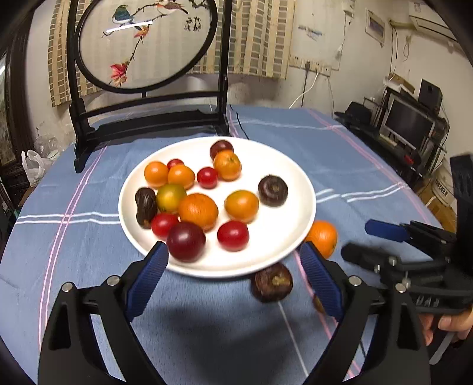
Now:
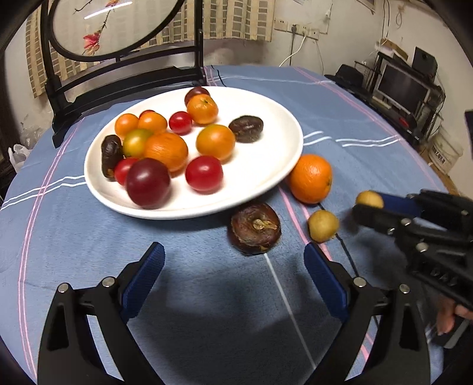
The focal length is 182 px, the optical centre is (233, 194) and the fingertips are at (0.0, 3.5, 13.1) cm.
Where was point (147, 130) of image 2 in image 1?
[178, 186]
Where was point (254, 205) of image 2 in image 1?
[273, 266]
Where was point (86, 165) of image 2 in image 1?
[120, 211]
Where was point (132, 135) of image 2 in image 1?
[166, 189]
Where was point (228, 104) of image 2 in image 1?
[251, 158]
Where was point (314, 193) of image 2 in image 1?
[322, 254]
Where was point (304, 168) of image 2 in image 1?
[315, 234]
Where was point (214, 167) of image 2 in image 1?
[242, 232]
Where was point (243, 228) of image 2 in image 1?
[264, 283]
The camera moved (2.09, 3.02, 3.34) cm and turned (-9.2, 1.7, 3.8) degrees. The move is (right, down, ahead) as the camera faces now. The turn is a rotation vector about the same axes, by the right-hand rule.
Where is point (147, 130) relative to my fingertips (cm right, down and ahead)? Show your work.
In image 1: (178, 186)
Lens distortion: too large to triangulate
Estimated depth ~ 17.0 cm
Right of the camera ~ -9.3 cm
Down from the camera ~ -6.8 cm
Offset = (right, down, depth) - fingertips = (-9.3, -6.8, 17.0) - (0.0, 3.5, 13.1) = (-9.3, -10.3, 3.9) cm
Between the fingers? no
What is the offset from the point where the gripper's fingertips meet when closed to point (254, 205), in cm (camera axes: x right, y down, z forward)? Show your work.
In image 1: (273, 266)
Lens distortion: too large to triangulate
Estimated depth ~ 13.6 cm
Right of the camera = (x - centre x) * depth / focal length = (254 - 233) * 13.6 / 182 = 1.6 cm
Down from the camera = (y - centre y) * depth / focal length = (205 - 194) * 13.6 / 182 = 0.8 cm
Offset = (right, down, depth) - fingertips = (1.6, 0.8, 13.6) - (0.0, 3.5, 13.1) = (1.6, -2.7, 0.5) cm
Between the fingers? no
